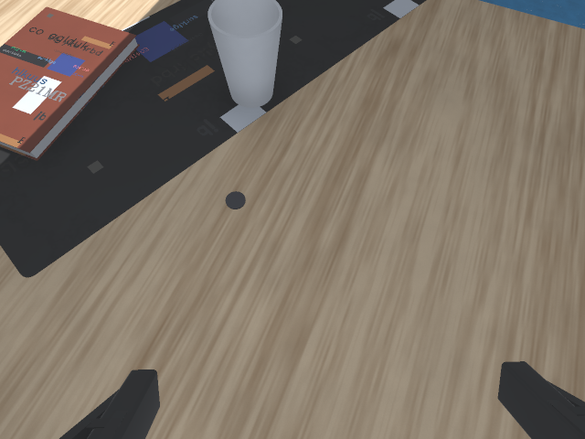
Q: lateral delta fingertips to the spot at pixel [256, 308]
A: 36mm to the left.
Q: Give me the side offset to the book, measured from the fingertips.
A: 250mm to the left.
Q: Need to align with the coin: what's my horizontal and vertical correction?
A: 57mm to the left / 20mm up.
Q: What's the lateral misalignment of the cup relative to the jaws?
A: 43mm to the left.
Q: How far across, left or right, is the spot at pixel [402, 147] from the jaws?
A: 108mm to the right.
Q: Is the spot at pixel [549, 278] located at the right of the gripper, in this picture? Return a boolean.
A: True
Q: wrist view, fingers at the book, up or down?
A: Up.
